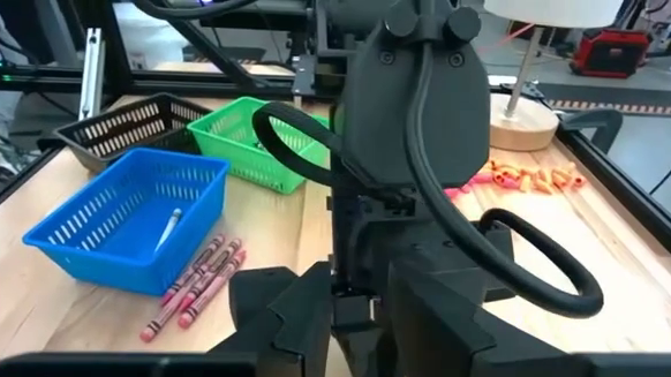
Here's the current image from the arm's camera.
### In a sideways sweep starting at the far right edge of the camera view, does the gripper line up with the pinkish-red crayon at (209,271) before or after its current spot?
after

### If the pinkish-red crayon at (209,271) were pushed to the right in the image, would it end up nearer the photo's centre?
yes

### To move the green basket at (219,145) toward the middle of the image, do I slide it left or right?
right

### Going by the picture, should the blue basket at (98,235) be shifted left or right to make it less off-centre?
right

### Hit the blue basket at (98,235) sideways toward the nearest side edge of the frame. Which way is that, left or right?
left

